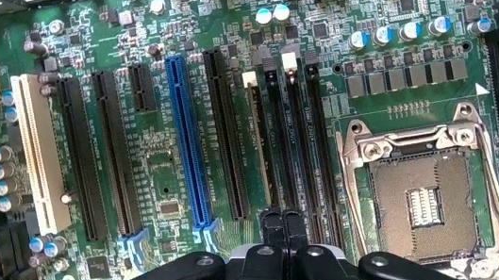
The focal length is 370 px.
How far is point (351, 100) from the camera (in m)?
0.20
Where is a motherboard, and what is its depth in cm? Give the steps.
Location: (321, 87)
Opposite edges: (0, 102), (495, 95)
Span in the image = √((495 − 0)² + (102 − 95)²) = 495 px
True span ≈ 26.3 cm
Distance from the camera = focal length × true span / span in the image = 370 × 26.3 / 495 = 19.7 cm
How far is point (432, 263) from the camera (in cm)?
19.3
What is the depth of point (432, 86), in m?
0.19
